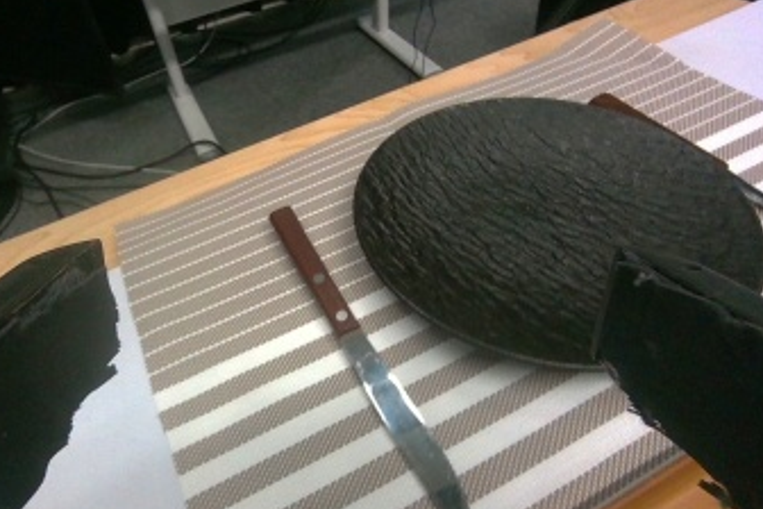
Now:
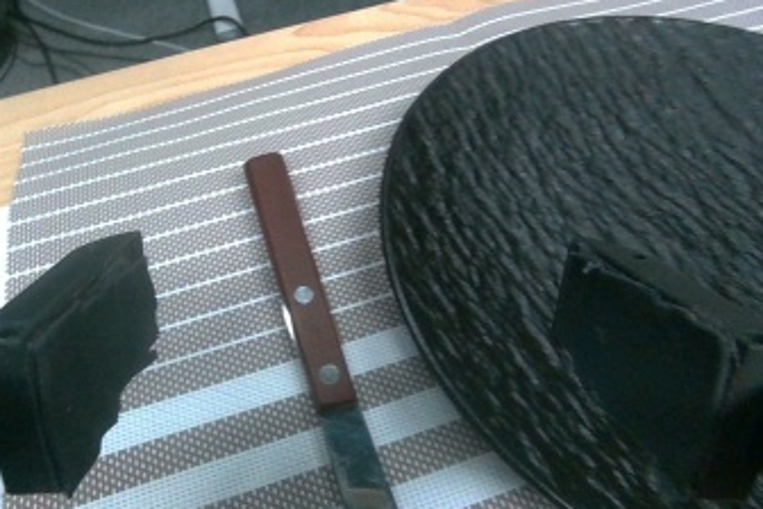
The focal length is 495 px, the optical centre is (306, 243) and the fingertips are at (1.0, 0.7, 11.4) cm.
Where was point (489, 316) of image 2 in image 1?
[426, 270]
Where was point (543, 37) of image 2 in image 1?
[435, 118]
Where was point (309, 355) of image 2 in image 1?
[329, 309]
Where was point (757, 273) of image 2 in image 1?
[576, 227]
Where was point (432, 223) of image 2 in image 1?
[386, 228]
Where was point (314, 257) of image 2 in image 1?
[322, 261]
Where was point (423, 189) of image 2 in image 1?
[378, 211]
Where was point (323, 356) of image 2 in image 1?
[337, 307]
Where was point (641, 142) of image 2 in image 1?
[504, 168]
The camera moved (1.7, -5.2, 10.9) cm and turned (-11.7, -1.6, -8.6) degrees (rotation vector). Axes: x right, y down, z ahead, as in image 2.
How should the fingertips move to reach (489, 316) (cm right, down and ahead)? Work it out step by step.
Match in image 1: (426, 270)
Lens distortion: small
With the camera's turn undone = (426, 270) rotated by (11.7, 1.6, 8.6) degrees = (444, 188)
Parallax in y = 188 - 316 = -128 px
Pixels from centre = 188 - 243 = -55 px
Depth = (focal length × move down - pixels from centre × move ahead) / parallax = (495 × (-5.2) - (-55) × 10.9) / (-128) = (-2574 - (-599.5)) / (-128) = -1974.5 / (-128) = 15.4 cm
Right of the camera = (x - centre x) × depth / focal length = (489 - 306) × 15.4 / 495 = 5.7 cm
Down from the camera = (y - centre y) × depth / focal length = (316 - 243) × 15.4 / 495 = 2.3 cm
From the fingertips = (right, down, depth) - fingertips = (5.7, 2.3, 15.4) - (1.0, 0.7, 11.4) = (4.7, 1.6, 4.0) cm
Would the fingertips close on that exact spot? no
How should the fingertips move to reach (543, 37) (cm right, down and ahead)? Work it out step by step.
Match in image 1: (435, 118)
Lens distortion: small
With the camera's turn undone = (435, 118) rotated by (11.7, 1.6, 8.6) degrees = (487, 26)
Parallax in x = 487 - 543 = -56 px
Pixels from centre = 487 - 306 = 181 px
Depth = (focal length × move right - pixels from centre × move ahead) / parallax = (495 × 1.7 - 181 × 10.9) / (-56) = (841.5 - 1972.9) / (-56) = -1131.4 / (-56) = 20.2 cm
Right of the camera ≈ 9.8 cm
Down from the camera ≈ -8.5 cm
From the fingertips = (right, down, depth) - fingertips = (9.8, -8.5, 20.2) - (1.0, 0.7, 11.4) = (8.8, -9.2, 8.8) cm
Would the fingertips close on that exact spot? no
